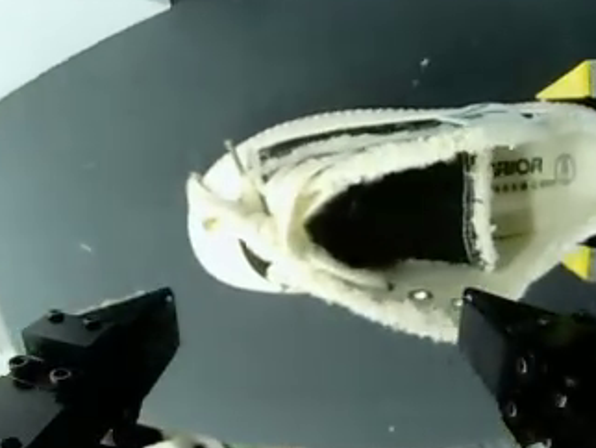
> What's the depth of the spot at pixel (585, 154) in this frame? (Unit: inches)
6.7
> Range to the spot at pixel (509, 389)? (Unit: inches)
3.0
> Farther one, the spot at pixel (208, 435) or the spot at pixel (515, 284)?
spot at pixel (208, 435)
